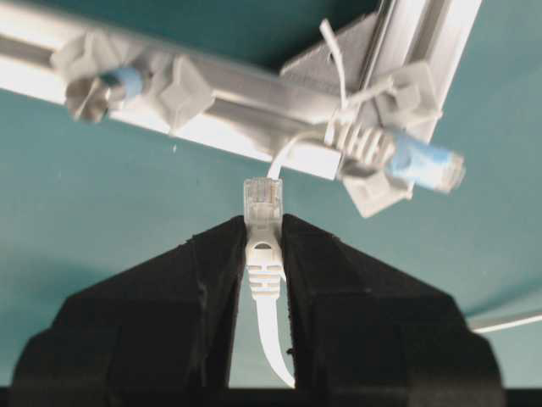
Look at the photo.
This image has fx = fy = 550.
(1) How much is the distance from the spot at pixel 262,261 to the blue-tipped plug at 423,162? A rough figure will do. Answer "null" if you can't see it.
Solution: It's about 6cm.
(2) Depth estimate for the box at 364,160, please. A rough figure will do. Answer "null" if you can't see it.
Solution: null
